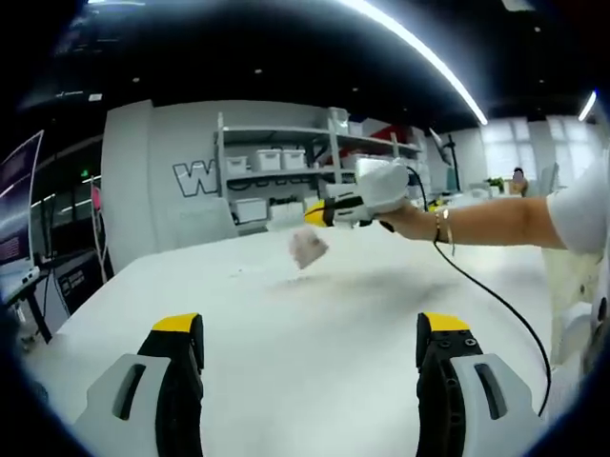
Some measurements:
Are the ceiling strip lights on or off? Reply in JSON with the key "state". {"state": "on"}
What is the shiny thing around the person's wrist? It looks like a bracelet.
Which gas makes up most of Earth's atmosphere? Nitrogen makes up most of Earth's atmosphere.
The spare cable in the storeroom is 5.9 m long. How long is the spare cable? The spare cable is 5.9 m long.
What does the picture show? A wide-angle view from a gripper over a large white surface, with a person's arm holding a white and yellow-tipped device in front of shelves.
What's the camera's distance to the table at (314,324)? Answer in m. About 0.256 m
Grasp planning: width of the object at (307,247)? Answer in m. About 0.063 m
